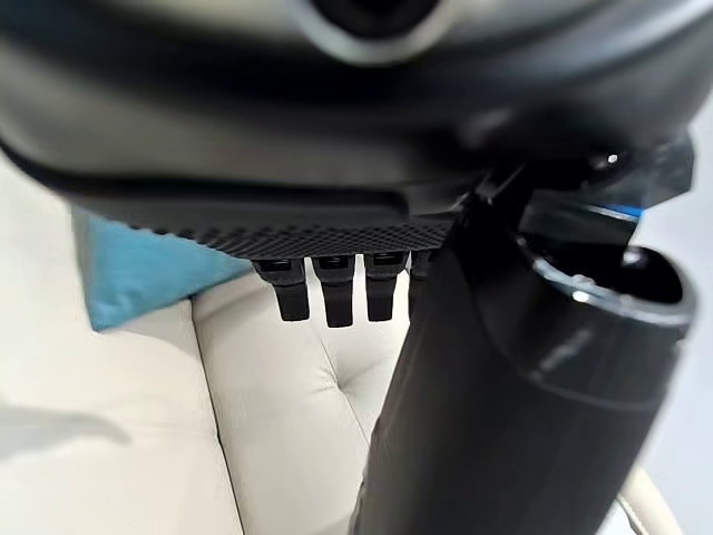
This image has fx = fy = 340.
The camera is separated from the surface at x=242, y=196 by 2.4 inches.
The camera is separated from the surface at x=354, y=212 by 2.7 inches.
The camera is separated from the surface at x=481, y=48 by 1.8 inches.
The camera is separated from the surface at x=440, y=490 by 2.7 inches.
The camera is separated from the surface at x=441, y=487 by 2.7 inches.
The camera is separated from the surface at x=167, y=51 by 1.7 inches.
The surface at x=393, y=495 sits 3.1 inches from the camera.
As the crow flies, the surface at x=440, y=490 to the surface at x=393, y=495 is 0.6 inches.
